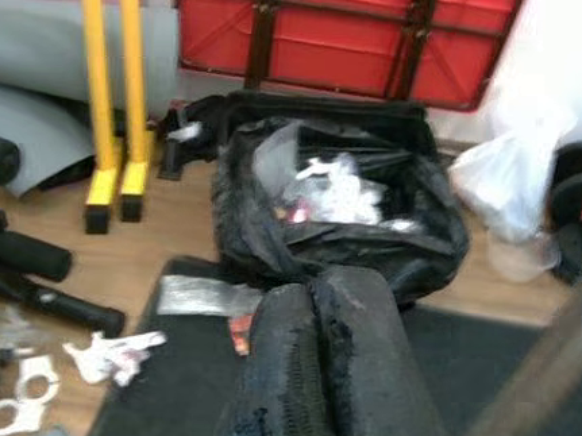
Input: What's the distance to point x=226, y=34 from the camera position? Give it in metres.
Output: 1.361
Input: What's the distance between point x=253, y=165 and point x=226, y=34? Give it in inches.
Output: 19.5
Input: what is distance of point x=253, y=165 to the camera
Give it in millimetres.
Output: 1031
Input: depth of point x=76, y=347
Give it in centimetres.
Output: 99.1
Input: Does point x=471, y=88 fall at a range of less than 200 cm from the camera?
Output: yes
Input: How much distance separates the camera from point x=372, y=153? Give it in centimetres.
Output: 116.3
